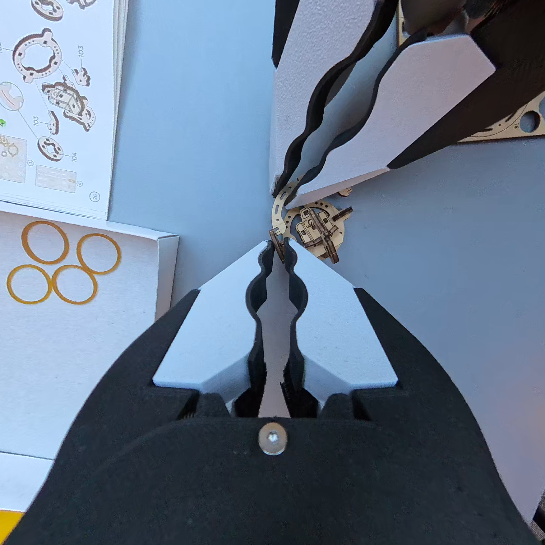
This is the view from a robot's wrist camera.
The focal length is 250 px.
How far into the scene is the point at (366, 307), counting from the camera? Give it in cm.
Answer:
8.6 cm from the camera.
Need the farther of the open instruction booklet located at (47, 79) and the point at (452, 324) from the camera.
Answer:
The point at (452, 324) is the more distant one.
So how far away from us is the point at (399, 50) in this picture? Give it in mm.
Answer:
It's about 76 mm away.
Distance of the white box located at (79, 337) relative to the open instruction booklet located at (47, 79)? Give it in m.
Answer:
About 0.162 m.
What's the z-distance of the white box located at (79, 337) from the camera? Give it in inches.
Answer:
7.1 in, roughly.
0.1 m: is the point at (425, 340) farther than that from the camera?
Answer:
Yes.
